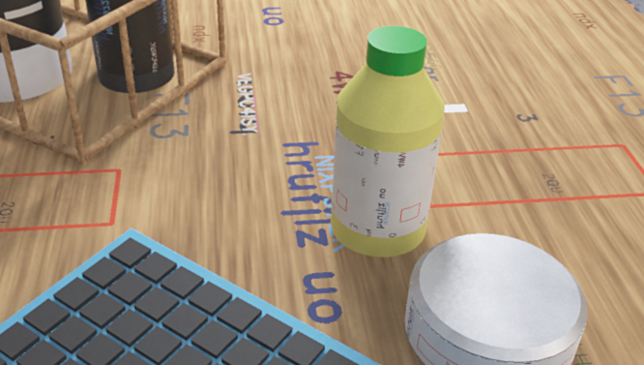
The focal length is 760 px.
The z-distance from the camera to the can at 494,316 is 0.359 m.
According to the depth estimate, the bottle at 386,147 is 0.393 m from the camera.
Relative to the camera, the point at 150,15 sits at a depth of 0.542 m.
